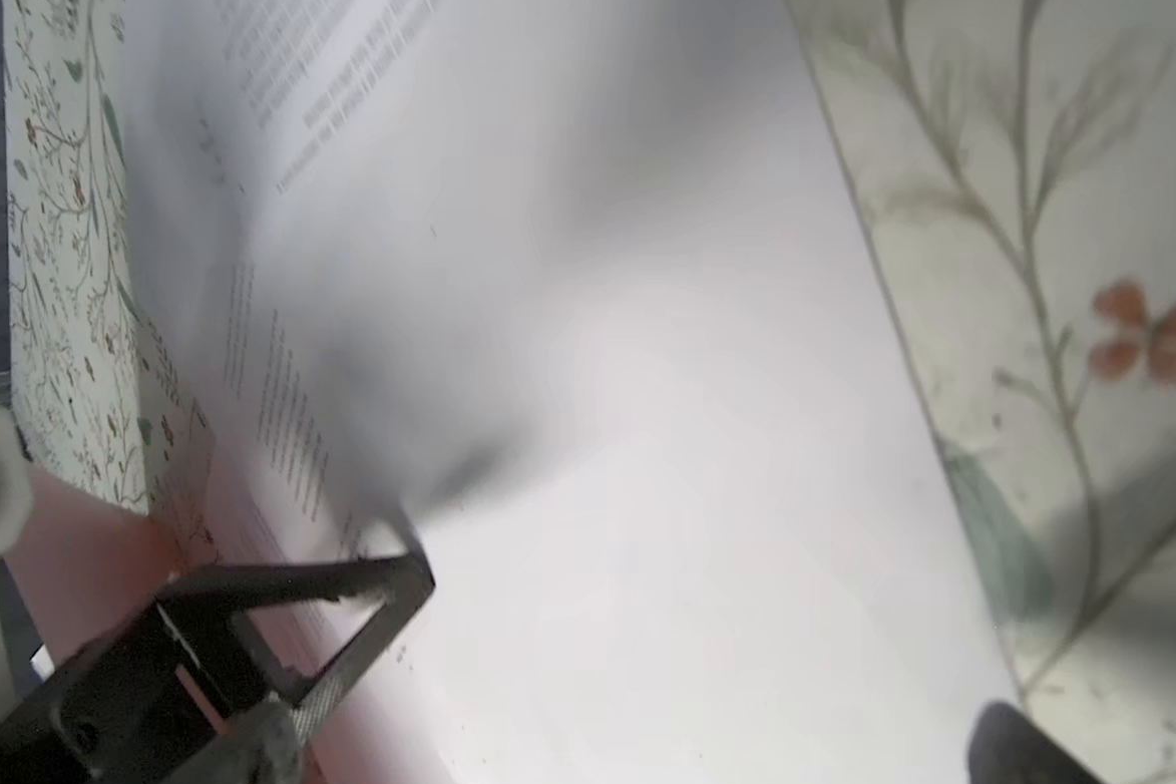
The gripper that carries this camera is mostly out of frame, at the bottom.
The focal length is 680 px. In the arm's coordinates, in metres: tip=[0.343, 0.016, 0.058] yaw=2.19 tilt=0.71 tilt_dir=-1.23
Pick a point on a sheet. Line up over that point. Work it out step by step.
Sheet: pixel (500, 262)
Spot straight below the gripper: (790, 573)
Gap right in the picture: about -0.078 m
Gap up in the picture: about 0.049 m
Picture right, in the arm's axes = (cos(yaw), sin(yaw)) = (cos(2.19), sin(2.19)) = (-0.580, 0.814)
Picture up, in the arm's axes = (-sin(yaw), cos(yaw)) = (-0.814, -0.580)
Move = gap right * picture right + gap up * picture up = -0.078 * (-0.580, 0.814) + 0.049 * (-0.814, -0.580) = (0.005, -0.092) m
Target = tip + move = (0.343, 0.016) + (0.005, -0.092) = (0.348, -0.076) m
Length of the move = sqrt(0.005^2 + (-0.092)^2) = 0.092 m
Already lined up (within 0.02 m)? 0.092 >= 0.02, so no
